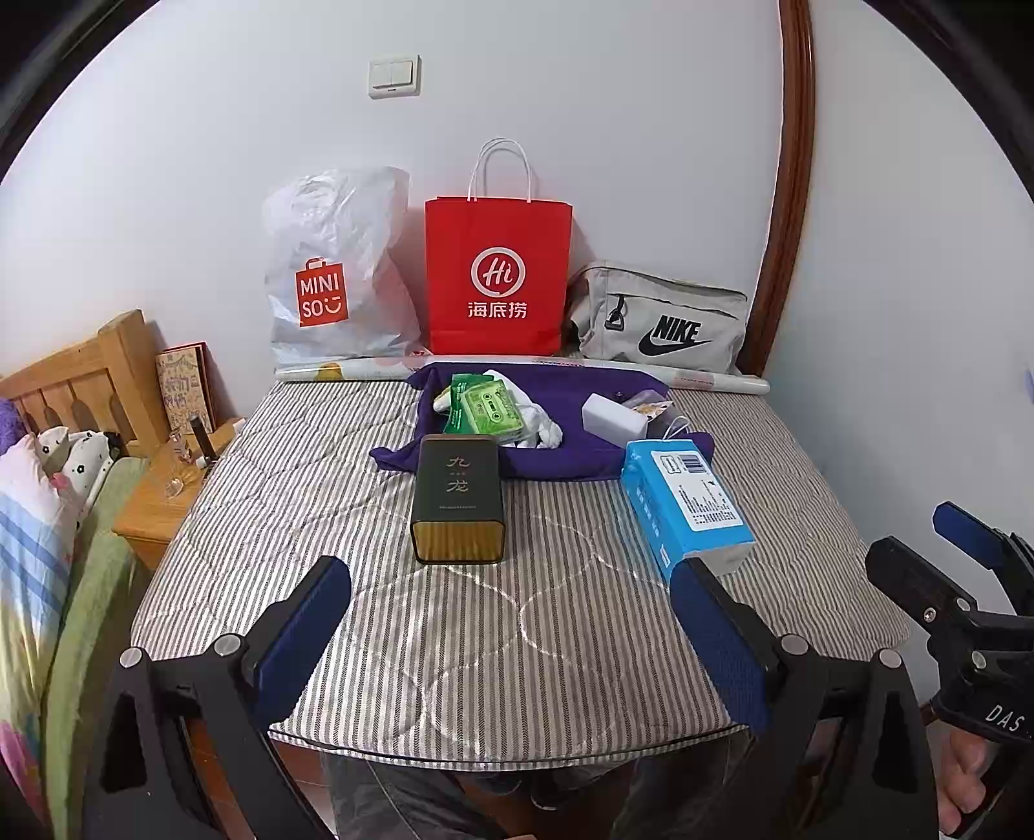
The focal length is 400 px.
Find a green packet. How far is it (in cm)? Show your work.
Location: (490, 409)
Edges: (469, 422), (513, 403)
Span in the image = sqrt((513 - 469)**2 + (422 - 403)**2) = 48 px
Physical span ~ 5.5 cm
Depth = focal length * physical span / span in the image = 400 * 5.5 / 48 = 45.8 cm
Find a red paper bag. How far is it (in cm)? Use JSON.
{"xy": [497, 254], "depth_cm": 56.7}
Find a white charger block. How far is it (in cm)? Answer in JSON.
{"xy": [605, 418], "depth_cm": 47.9}
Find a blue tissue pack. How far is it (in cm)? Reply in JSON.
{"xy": [684, 508], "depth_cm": 34.7}
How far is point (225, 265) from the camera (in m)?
0.595
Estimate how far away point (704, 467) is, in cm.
39.9
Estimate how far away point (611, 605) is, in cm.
33.2
